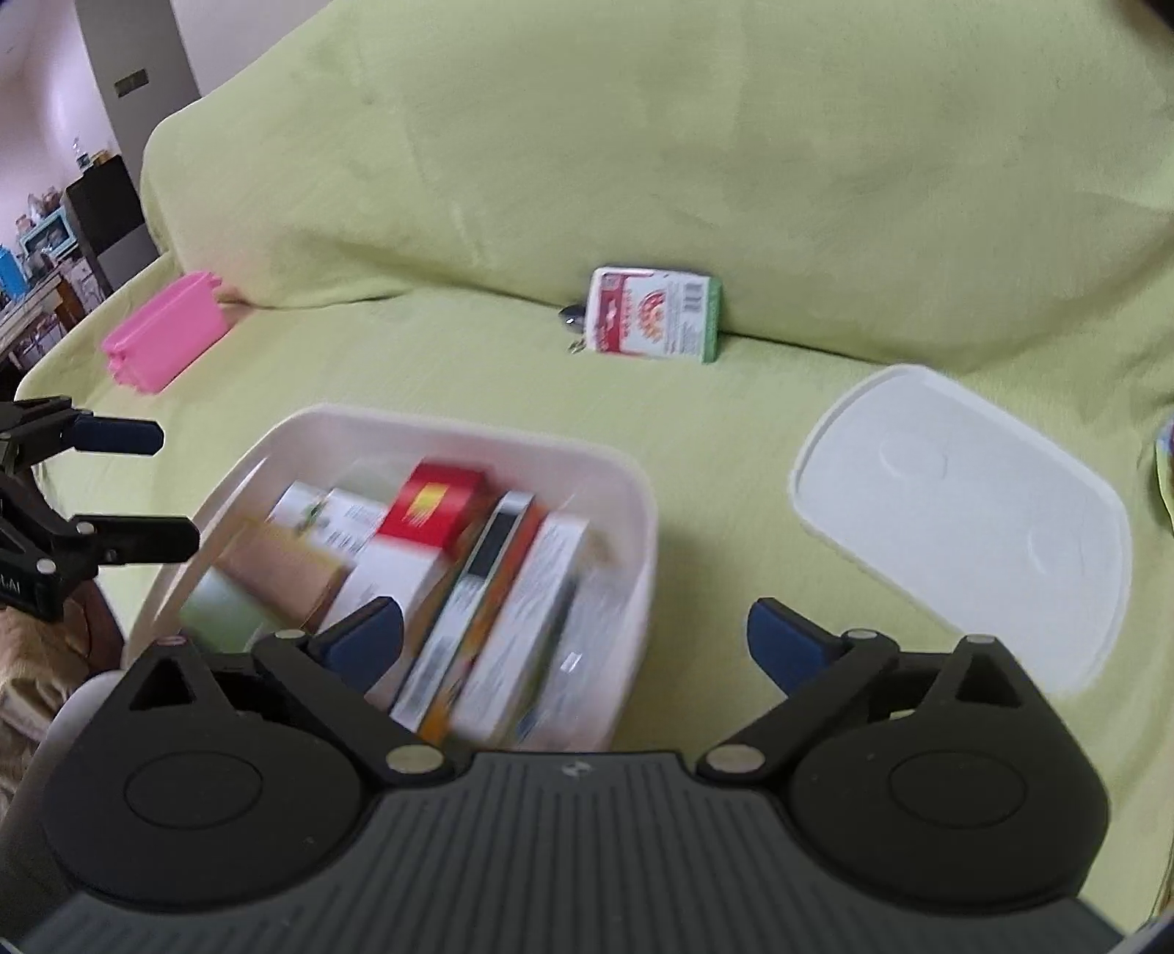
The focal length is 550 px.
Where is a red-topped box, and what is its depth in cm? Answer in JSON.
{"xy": [437, 503], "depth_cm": 26.6}
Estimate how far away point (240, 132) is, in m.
0.66
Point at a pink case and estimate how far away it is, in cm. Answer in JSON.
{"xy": [166, 342], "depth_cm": 73.2}
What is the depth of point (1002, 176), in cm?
26.3
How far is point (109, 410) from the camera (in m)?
0.78
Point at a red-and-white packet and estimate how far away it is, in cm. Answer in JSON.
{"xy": [654, 316], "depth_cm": 49.5}
